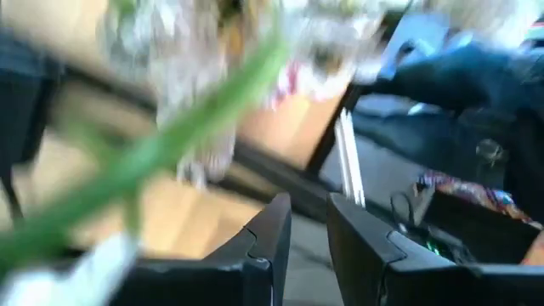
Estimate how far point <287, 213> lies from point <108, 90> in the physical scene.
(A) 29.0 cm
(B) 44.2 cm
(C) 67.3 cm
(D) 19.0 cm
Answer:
(A) 29.0 cm
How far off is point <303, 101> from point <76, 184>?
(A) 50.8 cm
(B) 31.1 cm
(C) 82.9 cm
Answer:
(B) 31.1 cm
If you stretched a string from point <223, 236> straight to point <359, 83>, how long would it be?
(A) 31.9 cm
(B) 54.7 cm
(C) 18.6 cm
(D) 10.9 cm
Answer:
(A) 31.9 cm
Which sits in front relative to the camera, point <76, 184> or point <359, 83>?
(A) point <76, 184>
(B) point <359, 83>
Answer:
(A) point <76, 184>
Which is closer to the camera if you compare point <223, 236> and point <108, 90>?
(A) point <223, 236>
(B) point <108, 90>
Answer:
(B) point <108, 90>
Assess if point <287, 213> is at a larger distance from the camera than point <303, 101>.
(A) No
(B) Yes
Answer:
(A) No
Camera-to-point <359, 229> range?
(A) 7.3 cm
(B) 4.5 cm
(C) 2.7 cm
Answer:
(A) 7.3 cm
